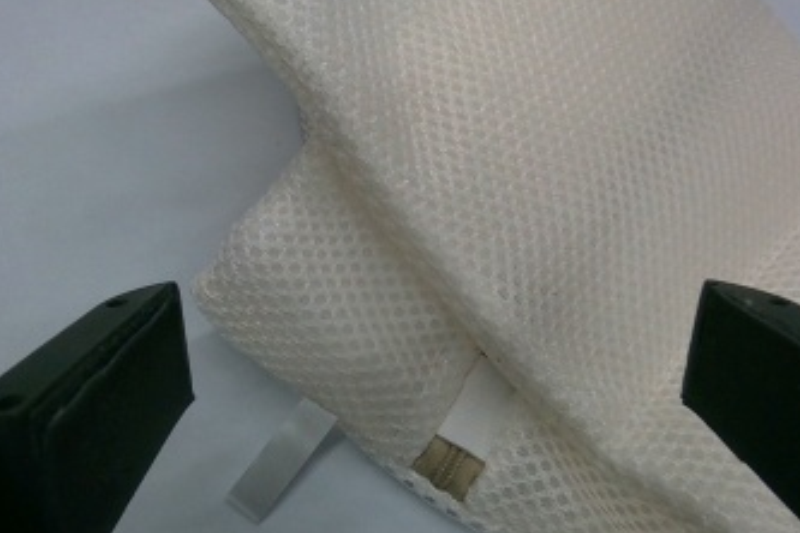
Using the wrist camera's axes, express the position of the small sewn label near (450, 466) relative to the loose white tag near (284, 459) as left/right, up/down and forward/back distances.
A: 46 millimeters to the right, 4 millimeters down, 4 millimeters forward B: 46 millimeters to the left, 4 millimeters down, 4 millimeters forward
A
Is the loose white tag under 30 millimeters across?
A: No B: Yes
B
